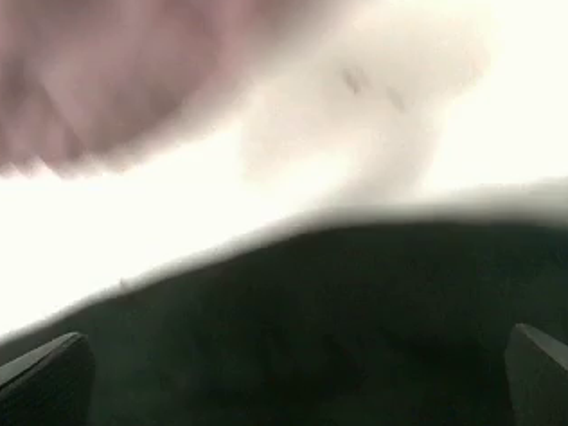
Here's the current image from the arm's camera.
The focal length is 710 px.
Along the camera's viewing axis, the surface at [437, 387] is 20.2 cm out.
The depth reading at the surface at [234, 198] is 21.3 cm.
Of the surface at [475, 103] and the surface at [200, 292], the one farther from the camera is the surface at [200, 292].
